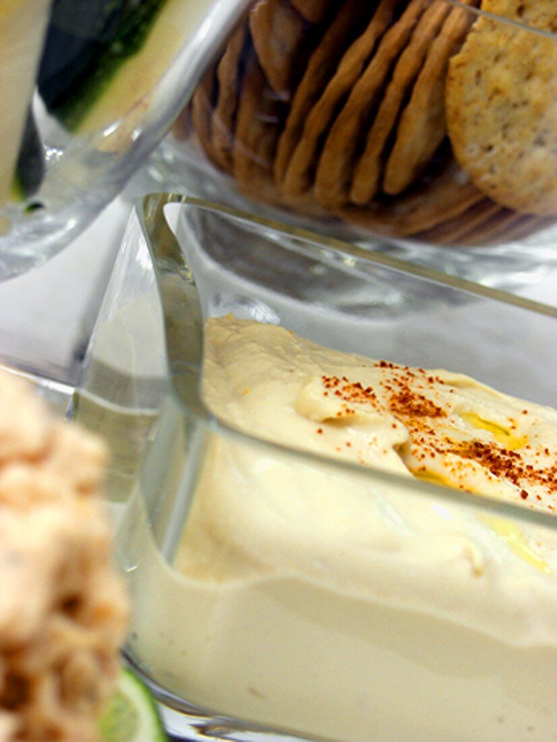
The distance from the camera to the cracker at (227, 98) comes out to 41.1 cm.
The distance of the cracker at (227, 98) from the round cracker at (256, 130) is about 1.2 cm.
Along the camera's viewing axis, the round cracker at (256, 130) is 41.3 cm out.
